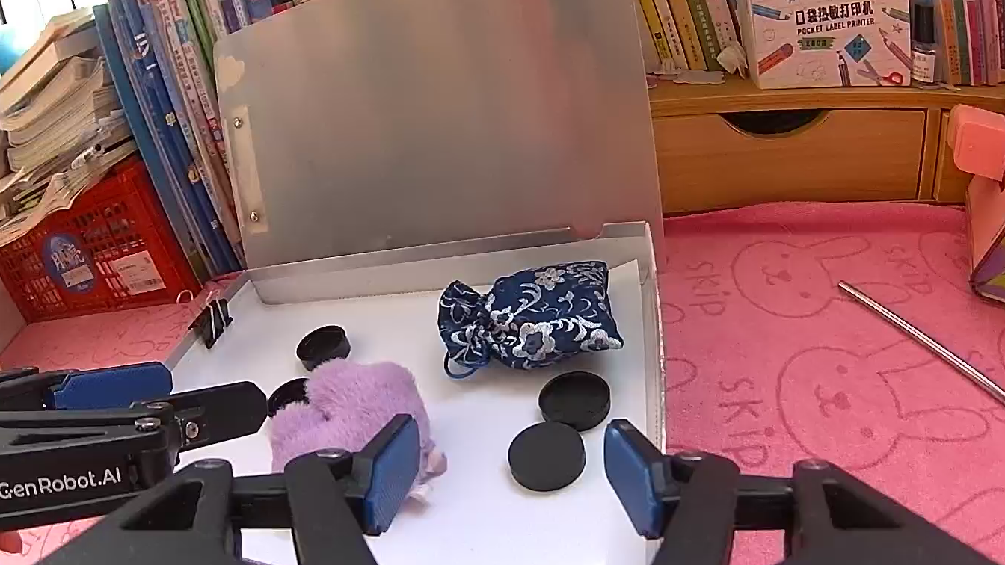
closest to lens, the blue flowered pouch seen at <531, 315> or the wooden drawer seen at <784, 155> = blue flowered pouch
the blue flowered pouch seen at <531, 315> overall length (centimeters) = 8.9
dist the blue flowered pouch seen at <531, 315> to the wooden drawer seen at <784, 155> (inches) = 8.3
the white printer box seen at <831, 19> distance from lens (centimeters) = 28.7
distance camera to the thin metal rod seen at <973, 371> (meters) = 0.209
